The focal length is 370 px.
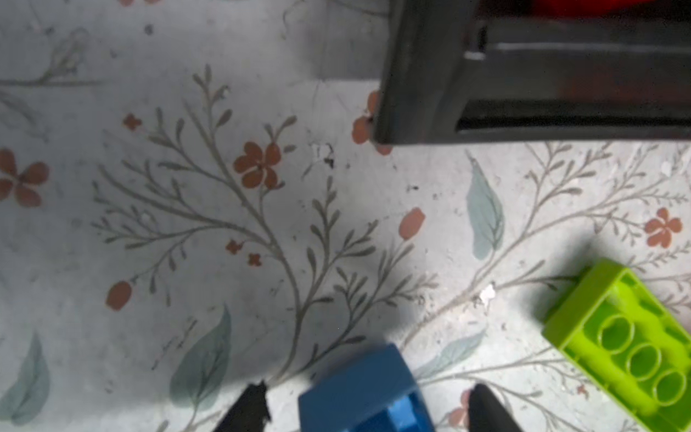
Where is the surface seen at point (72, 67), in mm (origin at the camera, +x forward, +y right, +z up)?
(90, -65, 34)

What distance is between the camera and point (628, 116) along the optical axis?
7.8 centimetres

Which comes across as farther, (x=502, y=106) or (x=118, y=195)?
(x=118, y=195)

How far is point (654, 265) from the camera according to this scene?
125 mm

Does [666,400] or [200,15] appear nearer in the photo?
[200,15]

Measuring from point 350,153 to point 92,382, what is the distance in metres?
0.093

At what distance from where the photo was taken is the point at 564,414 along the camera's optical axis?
5.29 inches

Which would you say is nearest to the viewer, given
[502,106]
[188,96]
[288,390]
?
[502,106]

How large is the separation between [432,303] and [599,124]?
0.066 m

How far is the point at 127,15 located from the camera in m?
0.089

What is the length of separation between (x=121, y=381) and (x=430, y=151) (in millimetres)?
107

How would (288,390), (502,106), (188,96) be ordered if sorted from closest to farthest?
(502,106) → (188,96) → (288,390)

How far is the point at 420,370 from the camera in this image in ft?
0.401

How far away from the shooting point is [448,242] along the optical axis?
0.372 feet

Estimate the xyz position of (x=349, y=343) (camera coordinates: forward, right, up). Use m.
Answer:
(0.117, 0.002, -0.037)

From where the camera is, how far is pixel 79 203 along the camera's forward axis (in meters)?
0.098

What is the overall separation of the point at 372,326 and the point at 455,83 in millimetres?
78

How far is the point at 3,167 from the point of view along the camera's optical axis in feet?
0.307

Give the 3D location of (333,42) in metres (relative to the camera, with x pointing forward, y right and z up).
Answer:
(0.096, -0.003, 0.043)

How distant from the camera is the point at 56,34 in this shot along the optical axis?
3.46 inches

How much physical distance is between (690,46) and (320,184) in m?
0.083

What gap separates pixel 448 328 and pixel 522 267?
0.030 m

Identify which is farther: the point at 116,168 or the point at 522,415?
the point at 522,415
